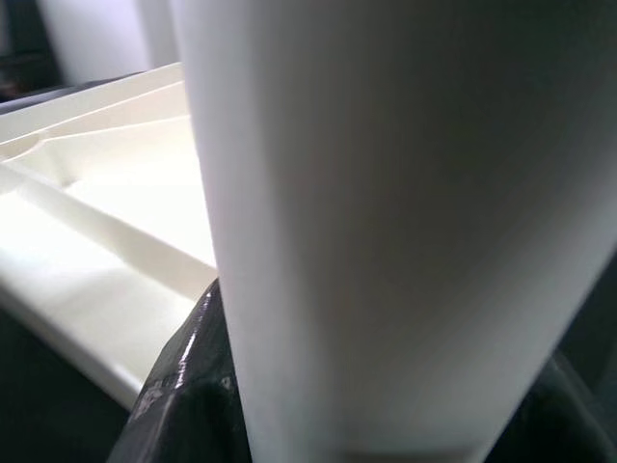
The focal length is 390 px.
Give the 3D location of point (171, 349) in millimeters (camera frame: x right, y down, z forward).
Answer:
(-22, 20, 63)

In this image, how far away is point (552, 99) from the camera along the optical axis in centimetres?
4.1

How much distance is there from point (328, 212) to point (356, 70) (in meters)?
0.017

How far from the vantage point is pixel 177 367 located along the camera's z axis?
0.196ft

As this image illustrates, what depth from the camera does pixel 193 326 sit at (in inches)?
2.60

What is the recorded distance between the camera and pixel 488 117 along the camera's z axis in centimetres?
4.1

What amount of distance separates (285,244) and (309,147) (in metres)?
0.014

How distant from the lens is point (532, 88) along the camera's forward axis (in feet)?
0.131

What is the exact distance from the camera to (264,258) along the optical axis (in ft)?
0.182

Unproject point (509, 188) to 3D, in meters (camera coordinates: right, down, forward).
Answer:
(0.023, -0.004, 0.045)

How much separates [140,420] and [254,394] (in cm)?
1.7

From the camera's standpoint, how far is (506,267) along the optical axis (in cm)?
5.0

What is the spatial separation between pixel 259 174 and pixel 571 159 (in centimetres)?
3.7

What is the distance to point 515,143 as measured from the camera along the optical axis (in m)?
0.043

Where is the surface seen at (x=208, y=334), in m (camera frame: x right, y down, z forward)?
(-0.017, 0.018, 0.064)

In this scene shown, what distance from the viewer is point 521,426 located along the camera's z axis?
0.061 metres
